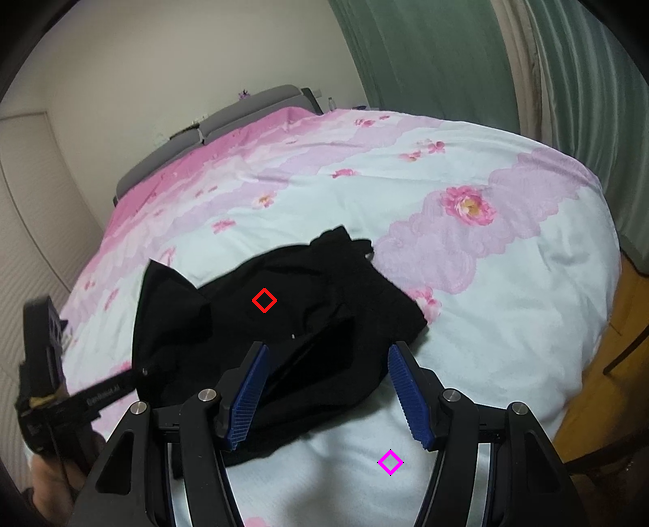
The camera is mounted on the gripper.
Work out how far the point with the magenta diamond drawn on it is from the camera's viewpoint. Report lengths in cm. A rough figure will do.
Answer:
That's 13 centimeters.
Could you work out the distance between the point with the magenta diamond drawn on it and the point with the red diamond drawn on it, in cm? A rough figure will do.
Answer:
It's about 21 centimeters.
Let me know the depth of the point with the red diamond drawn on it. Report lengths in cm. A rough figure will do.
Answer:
The depth is 28 centimeters.
